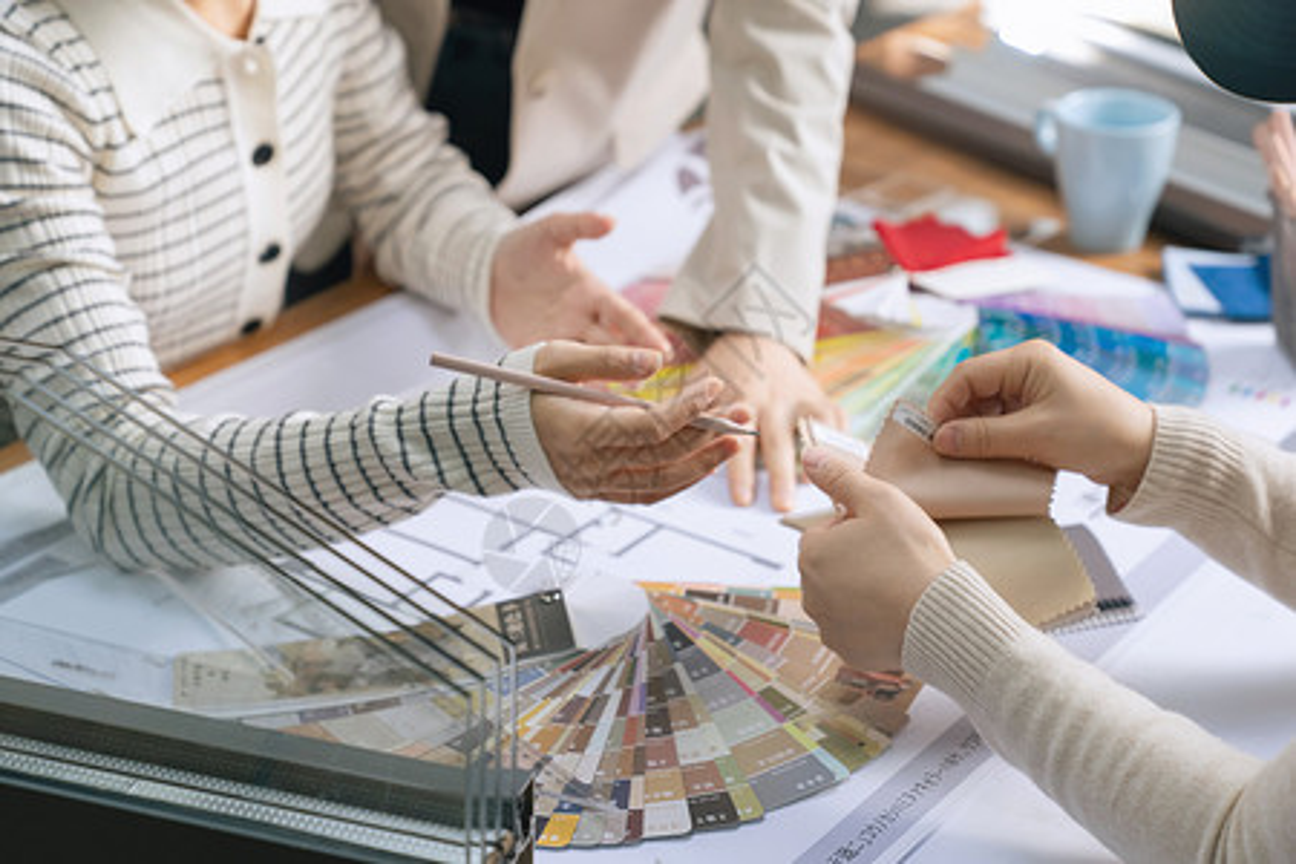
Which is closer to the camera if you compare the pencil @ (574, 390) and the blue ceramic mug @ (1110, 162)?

The pencil.

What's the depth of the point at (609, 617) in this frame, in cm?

121.4 centimeters.

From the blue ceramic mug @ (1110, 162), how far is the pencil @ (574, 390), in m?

0.553 meters.

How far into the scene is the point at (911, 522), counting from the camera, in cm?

111.2 centimeters.

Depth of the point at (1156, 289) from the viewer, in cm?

155.1 centimeters.

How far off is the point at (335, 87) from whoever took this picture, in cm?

149.3 centimeters.

